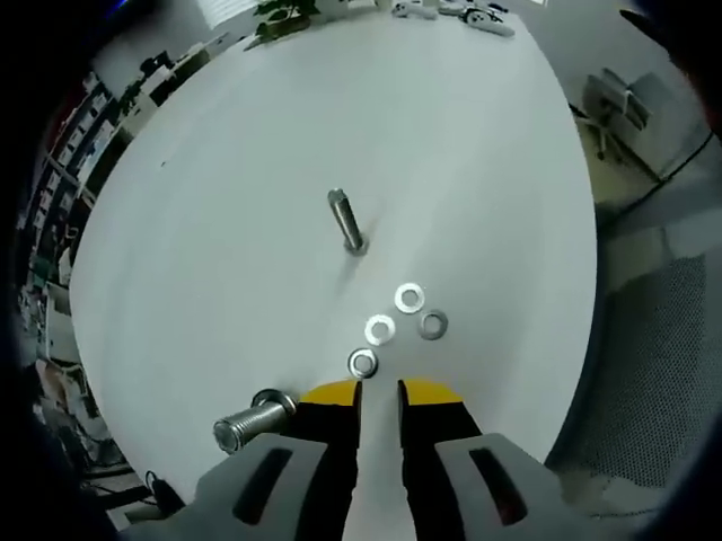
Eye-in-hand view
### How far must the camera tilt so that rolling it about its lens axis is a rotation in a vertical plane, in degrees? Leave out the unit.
71

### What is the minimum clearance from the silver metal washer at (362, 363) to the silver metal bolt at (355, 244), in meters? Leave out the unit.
0.06

